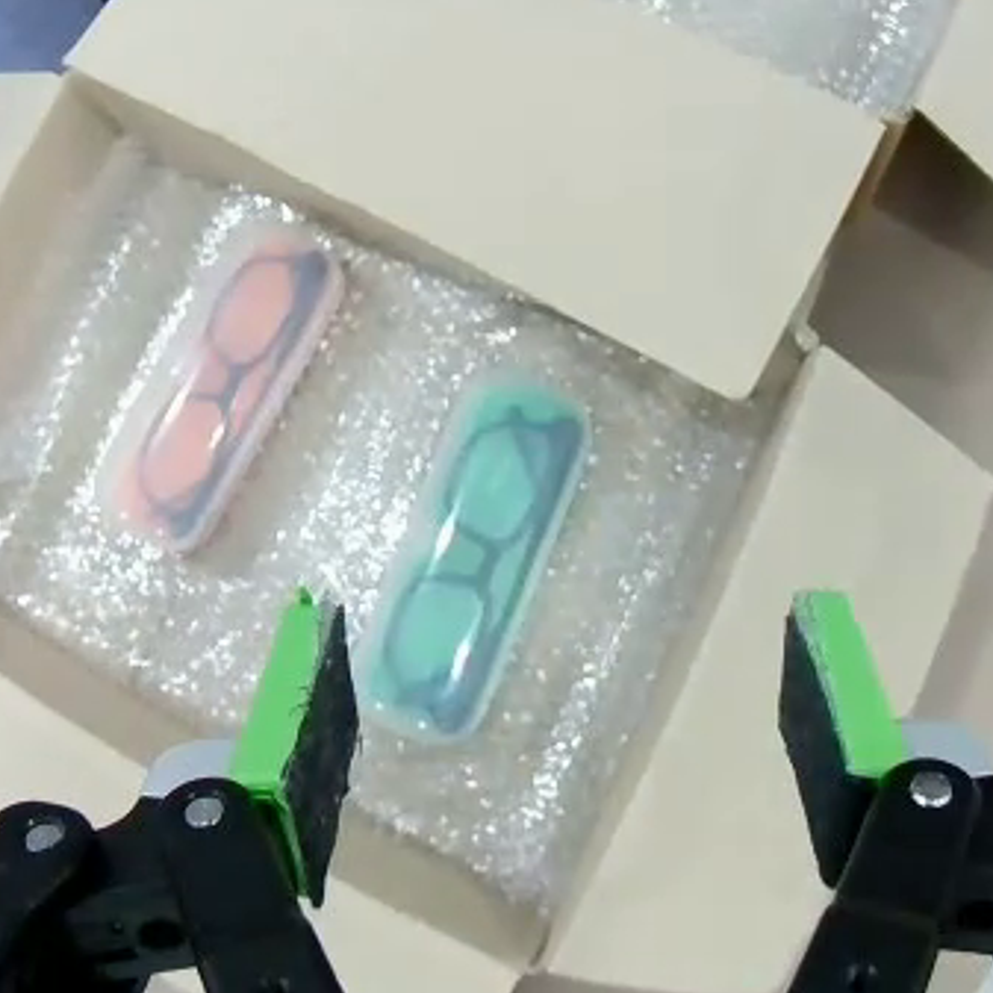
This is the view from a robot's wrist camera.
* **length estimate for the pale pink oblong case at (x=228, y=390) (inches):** 6.6
